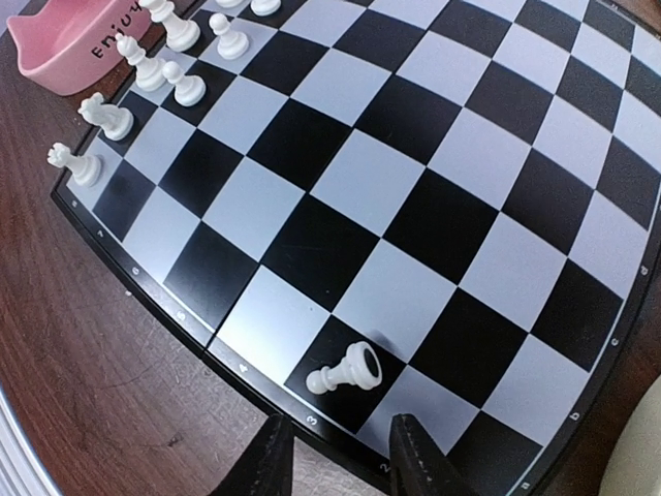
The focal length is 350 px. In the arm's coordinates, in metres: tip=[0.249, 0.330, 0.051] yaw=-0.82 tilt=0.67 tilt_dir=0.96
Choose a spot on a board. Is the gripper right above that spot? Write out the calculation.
Board: at (416, 178)
Where the gripper would land: (351, 415)
Error right in the picture ≈ 0.027 m
Error up in the picture ≈ 0.084 m
Picture right, in the arm's axes = (cos(yaw), sin(yaw)) = (cos(-0.82), sin(-0.82)) = (0.682, -0.731)
Picture up, in the arm's axes = (-sin(yaw), cos(yaw)) = (0.731, 0.682)
Move = error right × picture right + error up × picture up = 0.027 × (0.682, -0.731) + 0.084 × (0.731, 0.682) = (0.080, 0.038) m
Target = tip + move = (0.249, 0.330) + (0.080, 0.038) = (0.329, 0.368) m
Length of the move = √(0.080² + 0.038²) = 0.089 m
Lined up (within 0.02 m)? 0.089 ≥ 0.02, so no
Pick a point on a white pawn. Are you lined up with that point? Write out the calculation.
White pawn: at (232, 41)
Where the gripper would land: (351, 415)
Error right in the picture ≈ -0.048 m
Error up in the picture ≈ 0.160 m
Picture right, in the arm's axes = (cos(yaw), sin(yaw)) = (cos(-0.82), sin(-0.82)) = (0.682, -0.731)
Picture up, in the arm's axes = (-sin(yaw), cos(yaw)) = (0.731, 0.682)
Move = error right × picture right + error up × picture up = -0.048 × (0.682, -0.731) + 0.160 × (0.731, 0.682) = (0.084, 0.144) m
Target = tip + move = (0.249, 0.330) + (0.084, 0.144) = (0.333, 0.474) m
Length of the move = √(0.084² + 0.144²) = 0.167 m
Lined up (within 0.02 m)? 0.167 ≥ 0.02, so no
